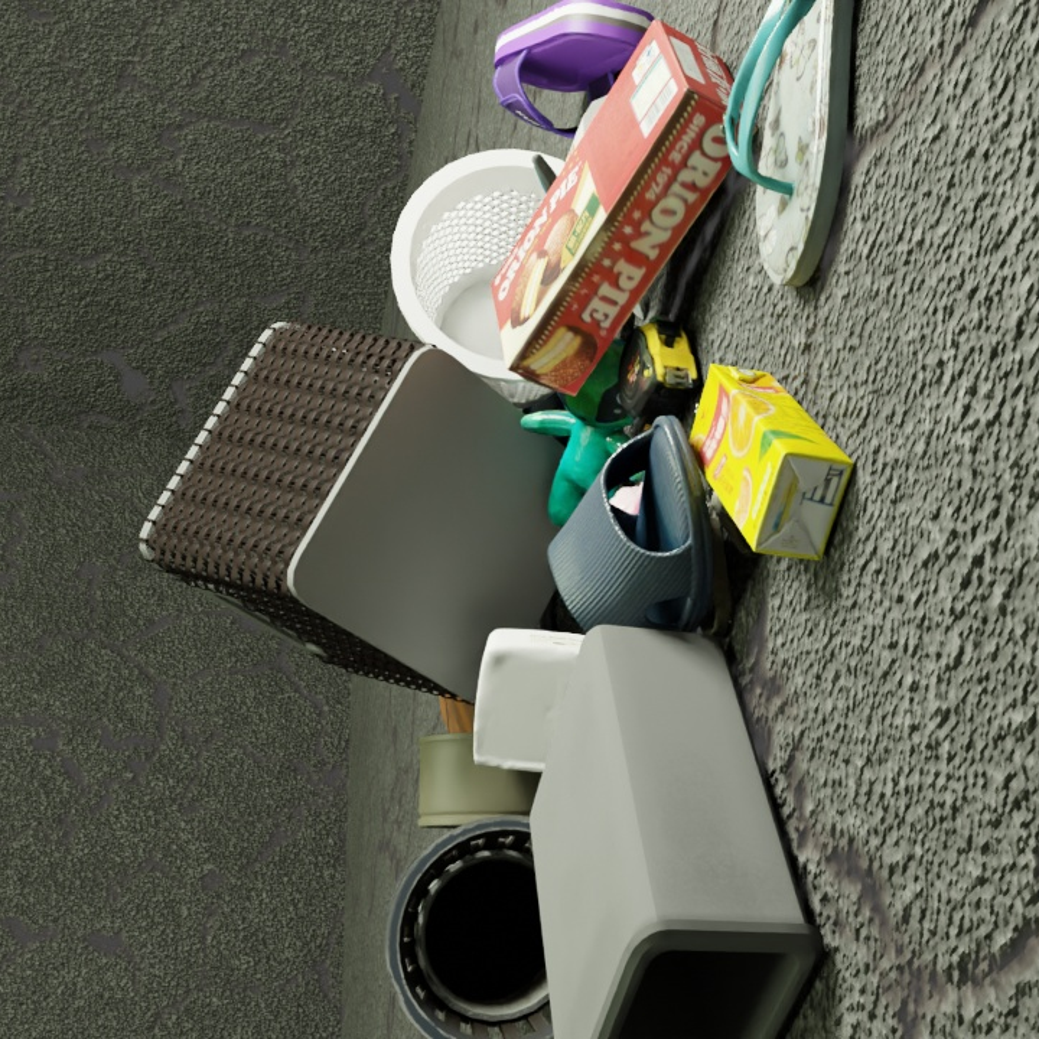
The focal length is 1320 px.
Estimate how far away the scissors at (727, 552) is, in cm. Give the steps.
Opposite edges: (713, 488), (712, 637)
Physical size across the view ≈ 9.3 cm
Size in the image = √((713 - 712)² + (637 - 488)²) = 149 px
Depth = focal length · physical size / size in the image = 1320 · 9.3 / 149 = 82.4 cm
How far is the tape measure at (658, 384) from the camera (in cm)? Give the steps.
Opposite edges: (642, 323), (642, 430)
Physical size across the view ≈ 7.5 cm
Size in the image = 430 - 323 = 107 px
Depth = focal length · physical size / size in the image = 1320 · 7.5 / 107 = 92.5 cm
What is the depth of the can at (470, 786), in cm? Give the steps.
Opposite edges: (418, 780), (538, 780)
Physical size across the view ≈ 10.1 cm
Size in the image = 538 - 418 = 120 px
Depth = focal length · physical size / size in the image = 1320 · 10.1 / 120 = 111.1 cm
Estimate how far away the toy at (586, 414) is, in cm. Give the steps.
Opposite edges: (641, 326), (554, 524)
Physical size across the view ≈ 16.6 cm
Size in the image = √((641 - 554)² + (524 - 326)²) = 216 px
Depth = focal length · physical size / size in the image = 1320 · 16.6 / 216 = 101.4 cm
